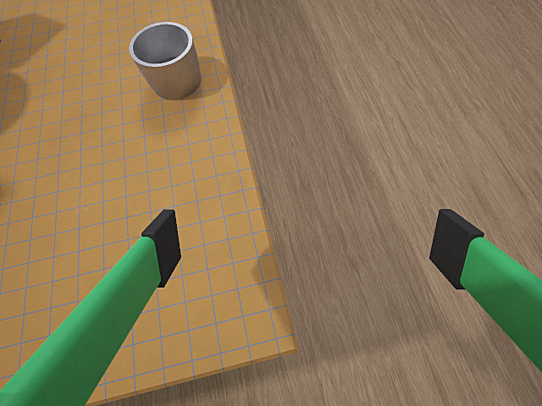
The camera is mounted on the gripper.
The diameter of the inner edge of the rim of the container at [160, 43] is 4 cm.
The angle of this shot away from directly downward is 24 degrees.
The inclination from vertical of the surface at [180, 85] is 5 degrees.
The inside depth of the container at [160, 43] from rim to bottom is 3 cm.
